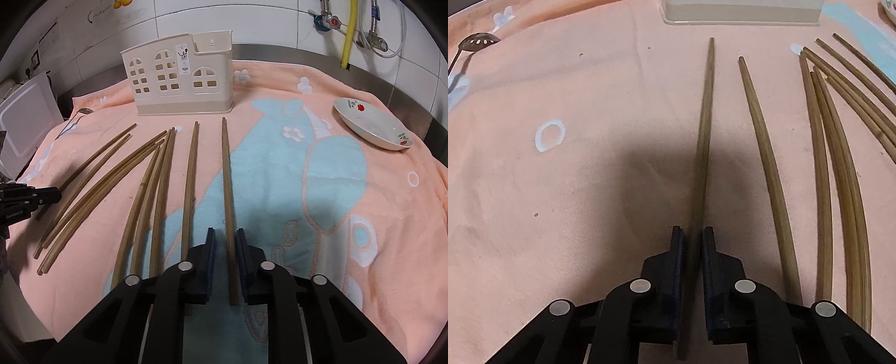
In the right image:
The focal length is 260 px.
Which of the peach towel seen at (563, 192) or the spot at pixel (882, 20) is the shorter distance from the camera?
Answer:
peach towel seen at (563, 192)
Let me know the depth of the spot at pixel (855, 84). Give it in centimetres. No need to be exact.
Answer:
18
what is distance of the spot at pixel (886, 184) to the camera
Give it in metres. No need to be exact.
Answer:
0.13
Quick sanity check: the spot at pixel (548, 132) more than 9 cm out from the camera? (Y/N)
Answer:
Y
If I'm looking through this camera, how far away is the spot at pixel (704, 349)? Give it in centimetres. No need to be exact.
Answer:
10
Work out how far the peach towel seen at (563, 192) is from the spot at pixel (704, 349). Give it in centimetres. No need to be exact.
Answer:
11
